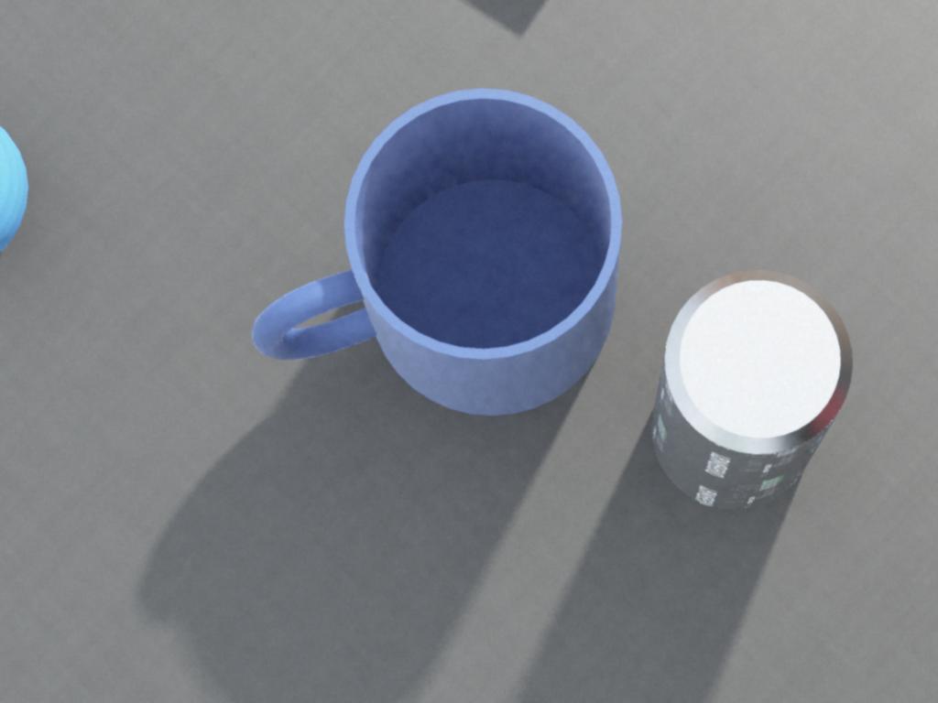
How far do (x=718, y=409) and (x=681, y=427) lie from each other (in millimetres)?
25

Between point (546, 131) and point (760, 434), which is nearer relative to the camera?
point (760, 434)

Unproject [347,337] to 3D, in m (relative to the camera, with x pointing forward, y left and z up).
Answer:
(0.904, 0.039, 0.005)

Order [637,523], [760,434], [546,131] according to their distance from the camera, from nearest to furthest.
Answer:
[760,434]
[546,131]
[637,523]

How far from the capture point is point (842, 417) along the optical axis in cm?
92.3

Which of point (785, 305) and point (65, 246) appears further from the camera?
point (65, 246)

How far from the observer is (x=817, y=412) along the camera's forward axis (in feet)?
2.585

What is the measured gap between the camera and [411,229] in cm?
93.5

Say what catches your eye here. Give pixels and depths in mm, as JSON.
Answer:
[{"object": "can", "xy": [748, 387], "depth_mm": 790}]

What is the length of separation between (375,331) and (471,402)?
0.038 meters

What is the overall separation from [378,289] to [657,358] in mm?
95

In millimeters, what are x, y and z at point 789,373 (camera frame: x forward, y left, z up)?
(790, -90, -6)

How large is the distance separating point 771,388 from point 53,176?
28.3cm

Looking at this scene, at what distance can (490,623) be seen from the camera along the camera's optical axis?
91.4 centimetres

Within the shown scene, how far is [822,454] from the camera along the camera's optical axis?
0.921 m

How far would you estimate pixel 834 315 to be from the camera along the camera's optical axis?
0.795 m

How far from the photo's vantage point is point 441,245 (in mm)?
933

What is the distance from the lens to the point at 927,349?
92.6 centimetres
